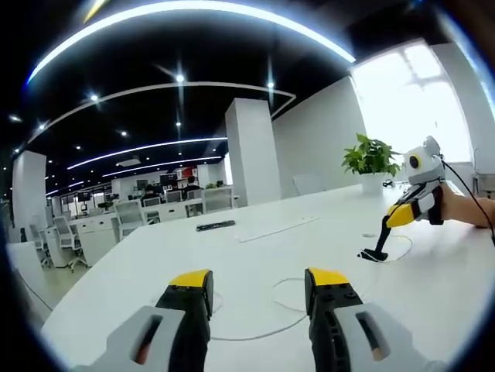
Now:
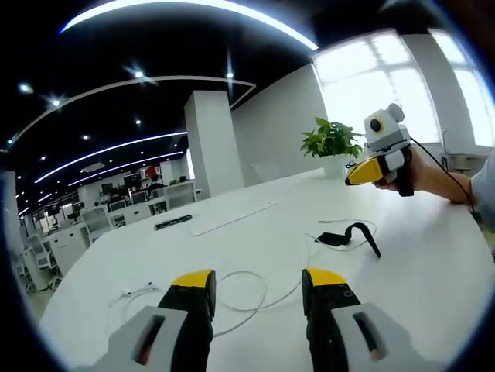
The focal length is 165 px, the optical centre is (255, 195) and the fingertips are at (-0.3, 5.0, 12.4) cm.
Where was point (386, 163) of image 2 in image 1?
[418, 208]
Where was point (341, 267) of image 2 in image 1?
[372, 280]
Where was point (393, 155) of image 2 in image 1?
[425, 198]
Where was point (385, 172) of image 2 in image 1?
[417, 214]
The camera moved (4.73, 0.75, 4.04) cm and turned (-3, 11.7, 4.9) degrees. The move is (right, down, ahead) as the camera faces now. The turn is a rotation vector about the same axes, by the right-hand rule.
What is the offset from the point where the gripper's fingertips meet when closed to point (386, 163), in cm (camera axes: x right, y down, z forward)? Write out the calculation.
In image 1: (418, 208)
Lens distortion: too large to triangulate
Depth ≈ 15.5 cm
Right of the camera ≈ 16.3 cm
Down from the camera ≈ -4.0 cm
From the fingertips = (right, down, depth) − fingertips = (16.3, -4.0, 15.5) − (-0.3, 5.0, 12.4) = (16.6, -9.0, 3.1) cm
Between the fingers? no
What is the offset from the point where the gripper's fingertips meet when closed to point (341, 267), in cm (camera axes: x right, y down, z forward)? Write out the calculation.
In image 1: (372, 280)
Lens distortion: too large to triangulate
Depth ≈ 14.5 cm
Right of the camera ≈ 9.1 cm
Down from the camera ≈ 7.6 cm
From the fingertips = (right, down, depth) − fingertips = (9.1, 7.6, 14.5) − (-0.3, 5.0, 12.4) = (9.4, 2.6, 2.1) cm
Between the fingers? no
